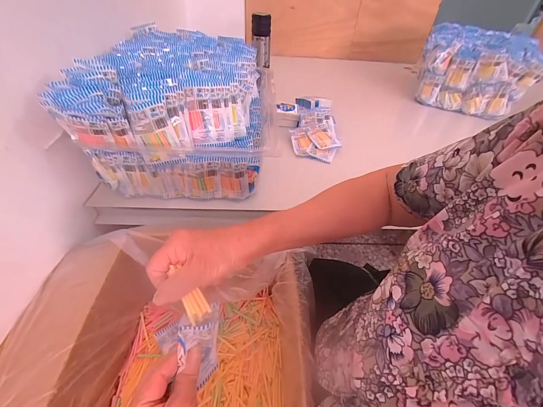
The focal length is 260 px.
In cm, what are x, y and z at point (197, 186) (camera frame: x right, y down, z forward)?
(-13.2, -3.0, 46.9)

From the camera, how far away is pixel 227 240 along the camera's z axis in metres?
0.27

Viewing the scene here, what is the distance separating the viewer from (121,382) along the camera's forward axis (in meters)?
0.41

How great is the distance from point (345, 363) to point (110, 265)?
1.085 feet

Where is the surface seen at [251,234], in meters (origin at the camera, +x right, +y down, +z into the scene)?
(-0.022, 0.034, 0.285)

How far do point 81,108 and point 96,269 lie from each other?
21.8cm

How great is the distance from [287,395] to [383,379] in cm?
15.2

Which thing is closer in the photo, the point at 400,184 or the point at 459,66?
the point at 400,184

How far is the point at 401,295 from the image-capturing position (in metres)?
0.24

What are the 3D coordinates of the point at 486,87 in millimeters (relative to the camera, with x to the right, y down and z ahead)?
(673, -363, 817)

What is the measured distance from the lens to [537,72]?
739 mm

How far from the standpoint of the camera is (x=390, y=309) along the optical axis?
9.45 inches

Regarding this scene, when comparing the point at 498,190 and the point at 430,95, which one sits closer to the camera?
the point at 498,190

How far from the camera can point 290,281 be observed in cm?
37.4

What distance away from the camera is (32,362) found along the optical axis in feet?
0.94

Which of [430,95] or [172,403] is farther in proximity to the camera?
[430,95]

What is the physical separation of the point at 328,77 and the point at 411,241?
55.09 inches

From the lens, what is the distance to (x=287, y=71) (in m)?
1.44

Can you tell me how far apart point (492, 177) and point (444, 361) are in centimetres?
14.8

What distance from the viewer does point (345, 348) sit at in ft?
0.98

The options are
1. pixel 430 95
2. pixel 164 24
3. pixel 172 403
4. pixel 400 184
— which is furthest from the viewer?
pixel 164 24

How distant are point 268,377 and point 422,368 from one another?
30.1 centimetres

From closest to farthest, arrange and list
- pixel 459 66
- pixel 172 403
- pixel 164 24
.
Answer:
pixel 172 403 < pixel 459 66 < pixel 164 24
